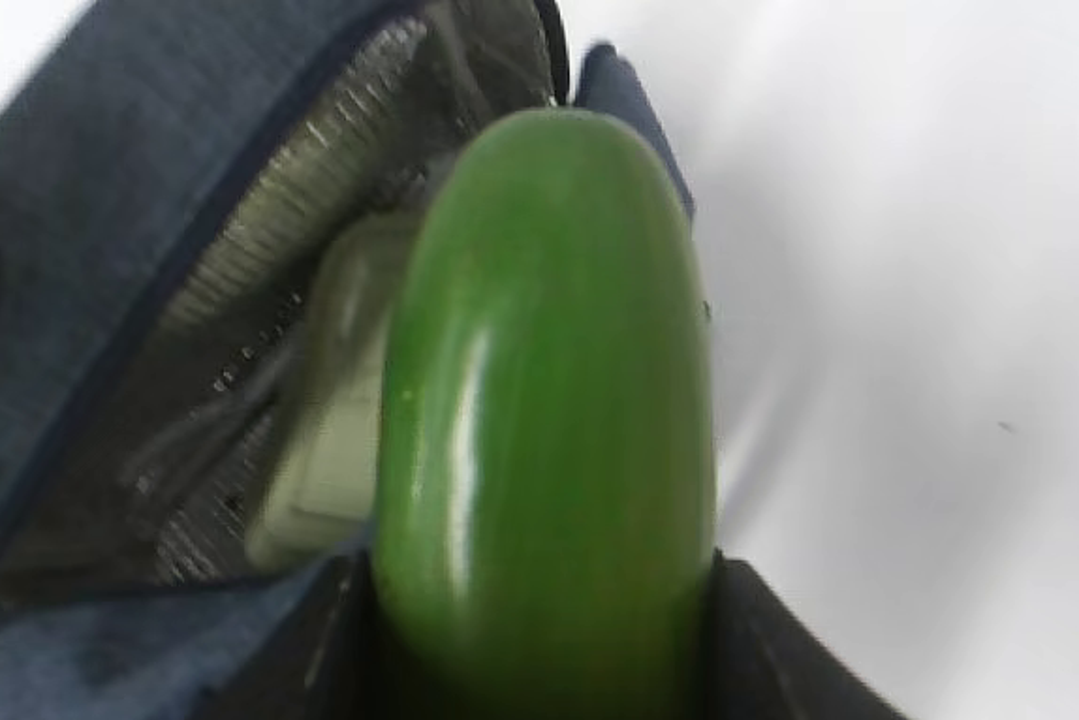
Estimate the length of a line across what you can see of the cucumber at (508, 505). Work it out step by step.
Real size ≈ 3.9 cm
Opposite edges: (377, 504), (713, 507)
Apparent size = √((713 - 377)² + (507 - 504)²) = 336 px
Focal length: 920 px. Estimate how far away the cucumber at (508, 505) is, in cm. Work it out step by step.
Depth = focal length · real size / apparent size = 920 · 3.9 / 336 = 10.7 cm
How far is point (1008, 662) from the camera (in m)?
0.286
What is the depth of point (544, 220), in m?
0.102
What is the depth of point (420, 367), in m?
0.103
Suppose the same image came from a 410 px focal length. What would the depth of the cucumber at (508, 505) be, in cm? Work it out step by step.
Depth = focal length · real size / apparent size = 410 · 3.9 / 336 = 4.8 cm
